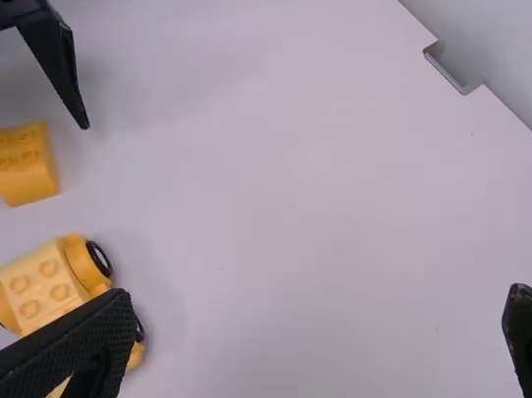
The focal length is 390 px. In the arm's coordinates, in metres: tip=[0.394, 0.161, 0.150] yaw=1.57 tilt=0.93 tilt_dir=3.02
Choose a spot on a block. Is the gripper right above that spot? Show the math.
Block: at (29, 179)
Where the gripper would land: (275, 342)
Offset right in the picture ≈ -0.175 m
Offset up in the picture ≈ 0.101 m
Picture right, in the arm's axes = (cos(yaw), sin(yaw)) = (cos(1.57), sin(1.57)) = (0.001, 1.000)
Picture up, in the arm's axes = (-sin(yaw), cos(yaw)) = (-1.000, 0.001)
Move = offset right * picture right + offset up * picture up = -0.175 * (0.001, 1.000) + 0.101 * (-1.000, 0.001) = (-0.101, -0.175) m
Goal = tip + move = (0.394, 0.161) + (-0.101, -0.175) = (0.293, -0.014) m
Length of the move = sqrt((-0.101)^2 + (-0.175)^2) = 0.202 m
Lined up (within 0.02 m)? 0.202 >= 0.02, so no
